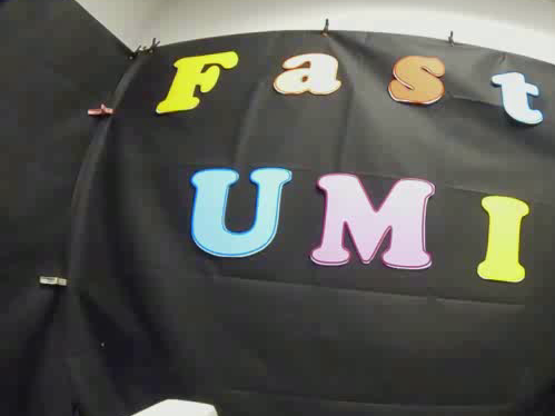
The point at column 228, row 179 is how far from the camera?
120.8 cm

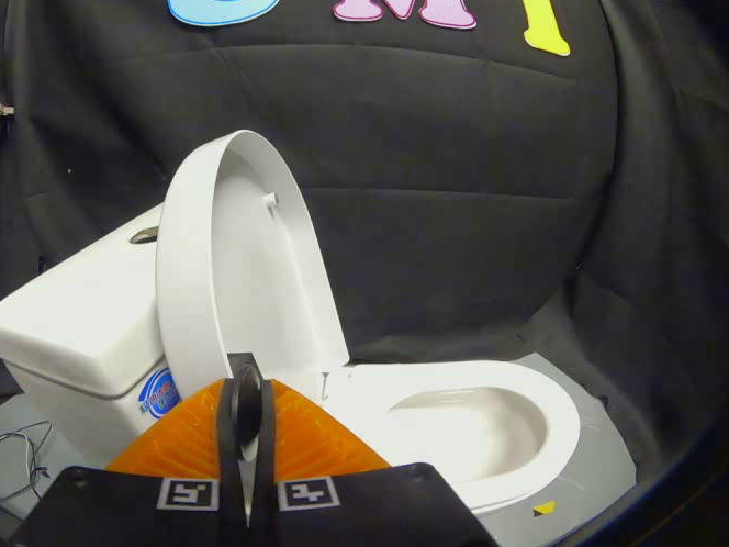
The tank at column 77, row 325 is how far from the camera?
13.6 cm

